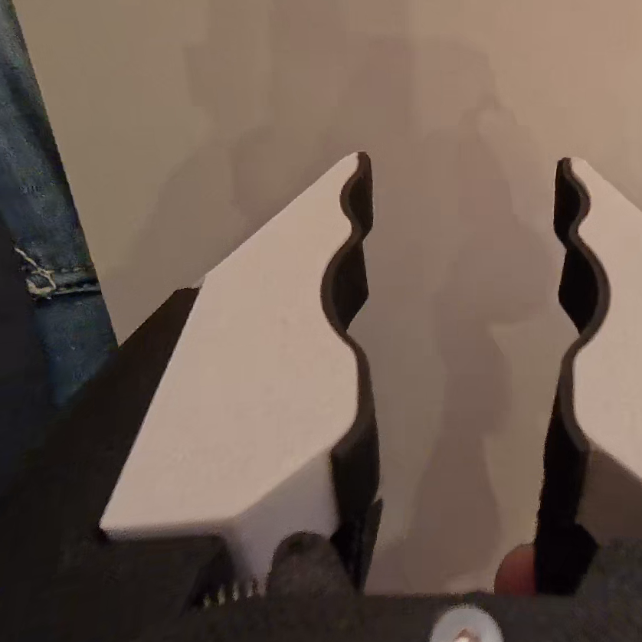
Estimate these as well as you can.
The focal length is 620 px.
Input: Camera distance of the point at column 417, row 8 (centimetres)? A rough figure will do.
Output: 21
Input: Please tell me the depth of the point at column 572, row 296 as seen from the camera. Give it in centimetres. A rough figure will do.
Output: 10
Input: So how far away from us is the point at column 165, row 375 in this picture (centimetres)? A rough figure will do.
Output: 9
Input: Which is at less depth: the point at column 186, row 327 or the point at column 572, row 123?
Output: point at column 186, row 327
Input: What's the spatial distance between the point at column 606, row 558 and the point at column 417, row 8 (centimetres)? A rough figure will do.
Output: 21
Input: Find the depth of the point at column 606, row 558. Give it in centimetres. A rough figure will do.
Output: 6
